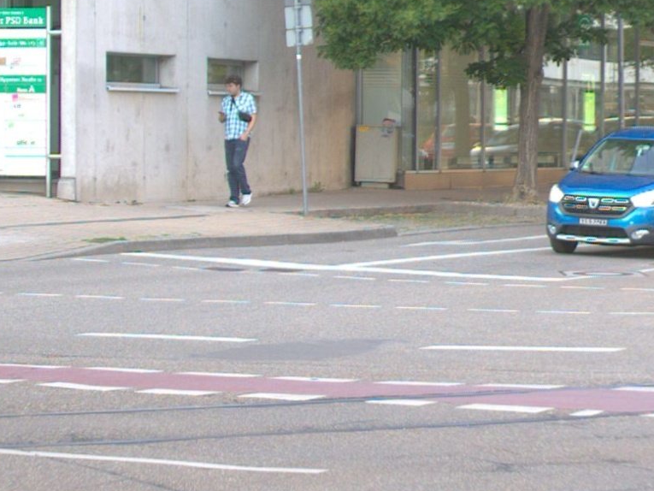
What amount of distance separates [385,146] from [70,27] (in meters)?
12.1

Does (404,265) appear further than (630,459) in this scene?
Yes

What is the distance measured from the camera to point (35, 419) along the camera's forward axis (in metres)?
16.6

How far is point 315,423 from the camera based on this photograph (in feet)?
54.0

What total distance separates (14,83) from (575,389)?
61.0 ft

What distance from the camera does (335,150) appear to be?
42.5 metres

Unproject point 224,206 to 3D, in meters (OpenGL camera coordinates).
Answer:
(-1.57, 0.59, -44.89)

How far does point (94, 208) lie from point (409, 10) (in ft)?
19.4

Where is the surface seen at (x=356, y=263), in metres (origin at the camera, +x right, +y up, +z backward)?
(0.38, -0.23, -37.81)

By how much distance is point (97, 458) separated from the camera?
1469 cm

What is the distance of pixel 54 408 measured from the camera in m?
17.4

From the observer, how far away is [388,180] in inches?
2086

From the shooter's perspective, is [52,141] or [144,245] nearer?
[144,245]

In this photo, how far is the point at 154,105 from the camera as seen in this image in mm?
42793

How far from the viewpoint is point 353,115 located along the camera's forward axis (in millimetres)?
50638

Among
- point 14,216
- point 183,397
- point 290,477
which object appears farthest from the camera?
point 14,216

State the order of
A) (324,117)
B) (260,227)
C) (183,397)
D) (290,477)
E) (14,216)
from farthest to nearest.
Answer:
(324,117), (260,227), (14,216), (183,397), (290,477)

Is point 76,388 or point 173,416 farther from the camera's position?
point 76,388

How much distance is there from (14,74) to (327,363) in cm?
1584

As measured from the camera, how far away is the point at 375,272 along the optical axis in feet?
118

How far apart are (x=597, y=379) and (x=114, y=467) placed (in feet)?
19.8

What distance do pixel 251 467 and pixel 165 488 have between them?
3.14 feet

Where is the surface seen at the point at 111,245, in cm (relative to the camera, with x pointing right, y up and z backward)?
(-273, 1, -3748)
